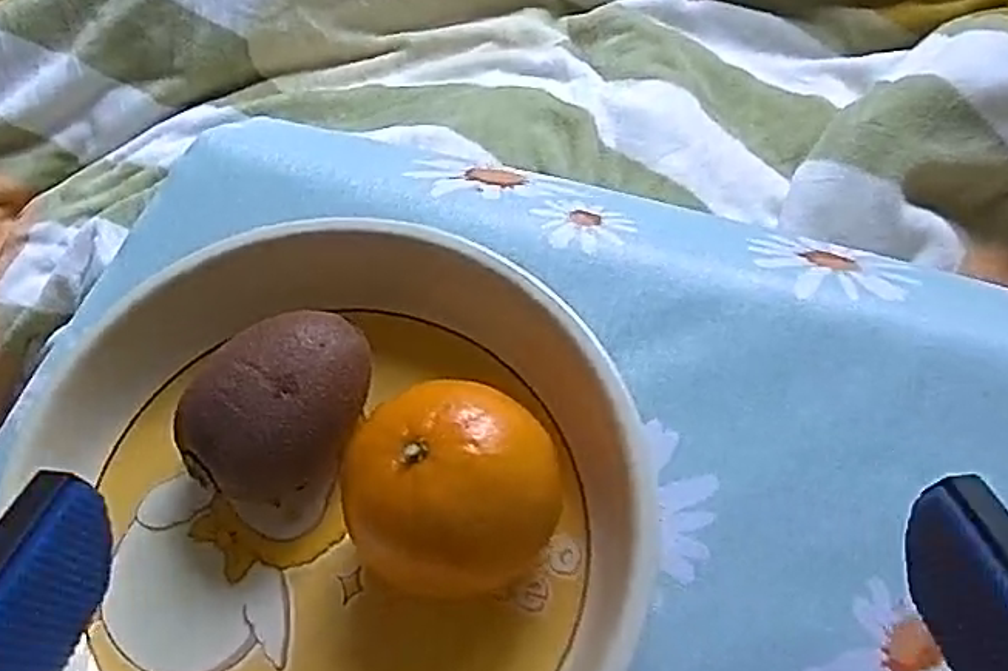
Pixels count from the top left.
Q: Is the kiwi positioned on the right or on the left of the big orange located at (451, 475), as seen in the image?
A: left
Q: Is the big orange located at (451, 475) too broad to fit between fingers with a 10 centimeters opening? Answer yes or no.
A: no
